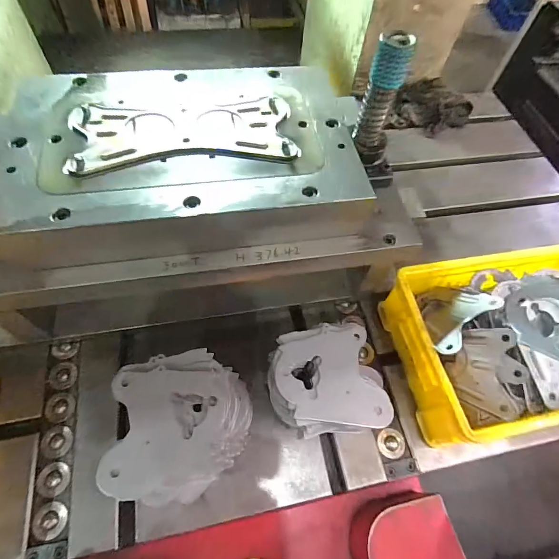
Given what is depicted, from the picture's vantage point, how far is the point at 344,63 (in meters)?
1.023

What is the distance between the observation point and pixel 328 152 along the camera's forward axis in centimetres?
49.8

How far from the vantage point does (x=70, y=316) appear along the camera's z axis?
61.6 centimetres

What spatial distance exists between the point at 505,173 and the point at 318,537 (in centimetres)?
95.5

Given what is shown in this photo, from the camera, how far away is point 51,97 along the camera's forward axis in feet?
1.758

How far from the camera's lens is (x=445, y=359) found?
0.561 m

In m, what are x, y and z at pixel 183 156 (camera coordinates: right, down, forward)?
(-0.128, -0.165, 0.473)

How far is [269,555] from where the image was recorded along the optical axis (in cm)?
49.4

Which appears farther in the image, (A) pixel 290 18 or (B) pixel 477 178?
(A) pixel 290 18

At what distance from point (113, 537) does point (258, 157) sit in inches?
21.68

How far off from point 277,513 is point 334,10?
49.83 inches

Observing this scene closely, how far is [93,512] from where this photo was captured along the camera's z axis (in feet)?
1.595

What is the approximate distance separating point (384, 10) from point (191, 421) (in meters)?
0.968

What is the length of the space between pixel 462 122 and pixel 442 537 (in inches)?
38.68

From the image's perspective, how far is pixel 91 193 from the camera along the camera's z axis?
1.415 ft

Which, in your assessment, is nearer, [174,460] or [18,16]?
[174,460]

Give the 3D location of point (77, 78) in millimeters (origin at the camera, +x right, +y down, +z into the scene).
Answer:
(-308, -307, 541)

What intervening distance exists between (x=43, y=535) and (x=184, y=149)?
1.849 feet

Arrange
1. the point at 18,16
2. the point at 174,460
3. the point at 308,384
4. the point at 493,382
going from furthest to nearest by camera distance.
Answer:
the point at 18,16 → the point at 493,382 → the point at 308,384 → the point at 174,460

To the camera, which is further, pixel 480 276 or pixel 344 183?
pixel 480 276

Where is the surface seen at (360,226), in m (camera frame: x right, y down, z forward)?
(0.123, -0.080, 0.537)

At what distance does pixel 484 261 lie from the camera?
1.935 feet

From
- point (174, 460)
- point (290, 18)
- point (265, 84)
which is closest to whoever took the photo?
point (174, 460)
